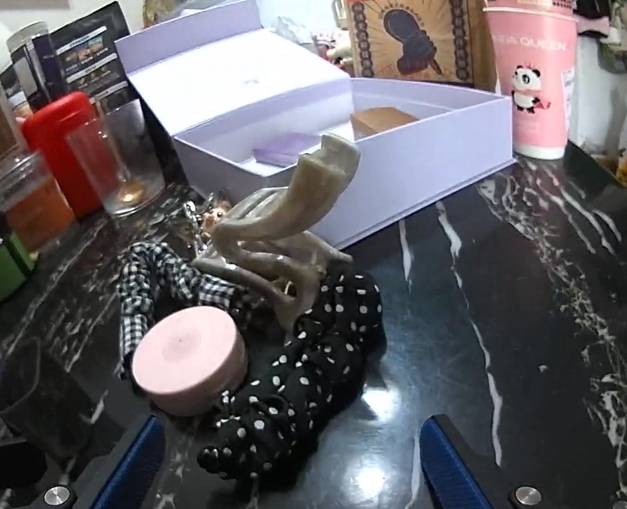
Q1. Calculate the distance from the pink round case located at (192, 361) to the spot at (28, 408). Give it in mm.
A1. ~75 mm

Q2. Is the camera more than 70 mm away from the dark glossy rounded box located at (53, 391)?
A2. Yes

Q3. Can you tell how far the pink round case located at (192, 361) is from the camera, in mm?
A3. ~137 mm

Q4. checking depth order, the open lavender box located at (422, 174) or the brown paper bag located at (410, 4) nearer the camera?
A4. The open lavender box

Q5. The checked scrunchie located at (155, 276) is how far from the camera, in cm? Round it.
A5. ~20 cm

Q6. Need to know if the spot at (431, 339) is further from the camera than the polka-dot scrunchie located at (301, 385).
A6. Yes

